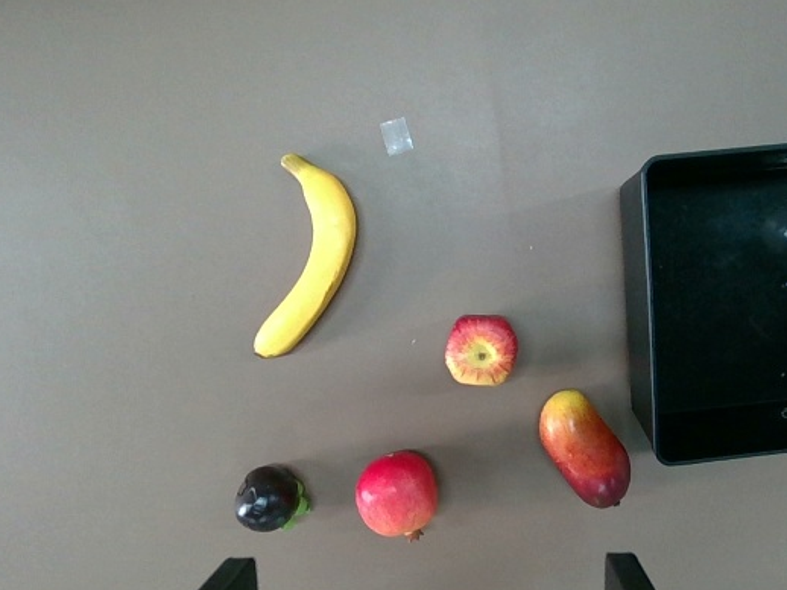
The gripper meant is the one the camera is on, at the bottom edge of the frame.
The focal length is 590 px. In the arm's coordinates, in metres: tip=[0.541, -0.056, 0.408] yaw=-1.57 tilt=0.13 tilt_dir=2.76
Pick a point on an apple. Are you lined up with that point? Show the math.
Apple: at (482, 350)
Going straight down, the gripper lands at: (480, 332)
Offset right in the image ≈ 0.002 m
Offset up in the image ≈ -0.016 m
Image right, in the arm's axes = (cos(yaw), sin(yaw)) = (cos(-1.57), sin(-1.57)) = (0.001, -1.000)
Image up, in the arm's axes = (-sin(yaw), cos(yaw)) = (1.000, 0.001)
Move = offset right × image right + offset up × image up = 0.002 × (0.001, -1.000) + (-0.016) × (1.000, 0.001) = (-0.016, -0.002) m
New position = tip + move = (0.541, -0.056) + (-0.016, -0.002) = (0.525, -0.058) m
Distance to move = √((-0.016)² + (-0.002)²) = 0.016 m
Lined up (within 0.02 m)? 0.016 < 0.02, so yes
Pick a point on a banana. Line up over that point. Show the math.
Banana: at (312, 260)
Going straight down, the gripper lands at: (480, 332)
Offset right in the image ≈ -0.150 m
Offset up in the image ≈ 0.062 m
Image right, in the arm's axes = (cos(yaw), sin(yaw)) = (cos(-1.57), sin(-1.57)) = (0.001, -1.000)
Image up, in the arm's axes = (-sin(yaw), cos(yaw)) = (1.000, 0.001)
Move = offset right × image right + offset up × image up = -0.150 × (0.001, -1.000) + 0.062 × (1.000, 0.001) = (0.062, 0.150) m
New position = tip + move = (0.541, -0.056) + (0.062, 0.150) = (0.603, 0.094) m
Distance to move = √(0.062² + 0.150²) = 0.162 m
Lined up before moving (within 0.02 m)? 0.162 ≥ 0.02, so no
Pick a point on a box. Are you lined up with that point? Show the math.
Box: at (643, 324)
Going straight down, the gripper lands at: (480, 332)
Offset right in the image ≈ 0.136 m
Offset up in the image ≈ 0.009 m
Image right, in the arm's axes = (cos(yaw), sin(yaw)) = (cos(-1.57), sin(-1.57)) = (0.001, -1.000)
Image up, in the arm's axes = (-sin(yaw), cos(yaw)) = (1.000, 0.001)
Move = offset right × image right + offset up × image up = 0.136 × (0.001, -1.000) + 0.009 × (1.000, 0.001) = (0.009, -0.136) m
New position = tip + move = (0.541, -0.056) + (0.009, -0.136) = (0.550, -0.192) m
Distance to move = √(0.009² + (-0.136)²) = 0.136 m
Lined up (within 0.02 m)? 0.136 ≥ 0.02, so no
